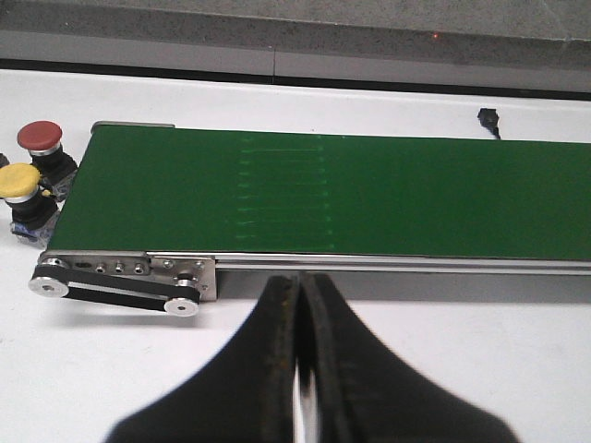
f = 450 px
Work out how far the surface at (166, 149) is from the camera's viewpoint.
Answer:
43.1 cm
Tell me the distance from the viewpoint to the surface at (541, 33).
Answer:
58.7 cm
Depth of the surface at (161, 313) from the viewer?
Answer:
39.6 cm
i need the depth for the surface at (262, 273)
Answer:
43.2 cm
